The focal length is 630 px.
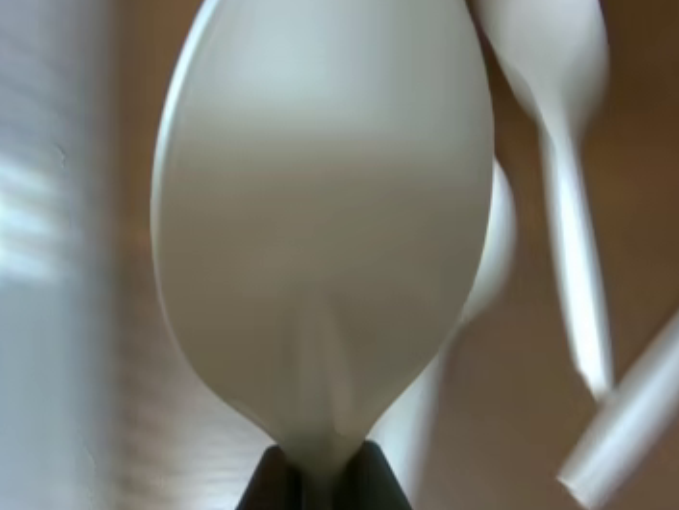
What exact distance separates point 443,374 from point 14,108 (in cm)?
20.4

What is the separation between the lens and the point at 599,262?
24.2 cm

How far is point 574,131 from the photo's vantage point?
9.50 inches

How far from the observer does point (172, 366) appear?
251mm

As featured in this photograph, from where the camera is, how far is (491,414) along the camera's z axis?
24.5 cm

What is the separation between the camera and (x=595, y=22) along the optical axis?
0.239 meters

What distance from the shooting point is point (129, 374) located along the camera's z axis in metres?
0.252

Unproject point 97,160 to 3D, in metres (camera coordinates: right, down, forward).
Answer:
(-0.099, -0.038, 0.250)

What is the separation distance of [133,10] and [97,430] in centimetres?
17.2

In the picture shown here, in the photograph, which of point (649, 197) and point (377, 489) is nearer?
point (377, 489)

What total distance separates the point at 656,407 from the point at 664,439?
0.043 feet

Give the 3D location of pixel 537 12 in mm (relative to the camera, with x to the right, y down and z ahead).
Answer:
(75, -91, 240)

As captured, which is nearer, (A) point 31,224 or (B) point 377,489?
(B) point 377,489

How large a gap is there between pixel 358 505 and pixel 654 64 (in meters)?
0.226

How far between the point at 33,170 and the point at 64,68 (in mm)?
43

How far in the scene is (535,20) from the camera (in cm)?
24.0

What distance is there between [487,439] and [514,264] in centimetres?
6.9

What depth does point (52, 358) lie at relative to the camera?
252 mm

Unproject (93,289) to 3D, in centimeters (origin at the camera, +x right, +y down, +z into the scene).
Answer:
(-10.1, 1.4, 25.1)

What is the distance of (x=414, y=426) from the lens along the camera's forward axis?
0.810 ft

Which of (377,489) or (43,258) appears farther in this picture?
(43,258)
